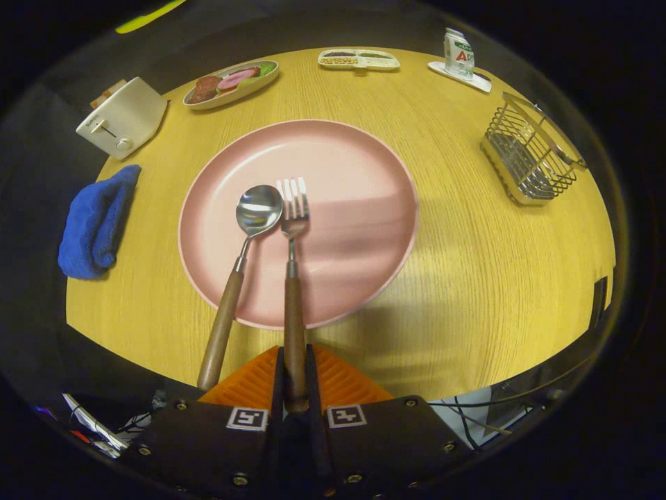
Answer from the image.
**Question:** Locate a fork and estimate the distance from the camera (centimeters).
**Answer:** (293, 278), 15 centimetres

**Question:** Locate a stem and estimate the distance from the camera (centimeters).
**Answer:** not visible

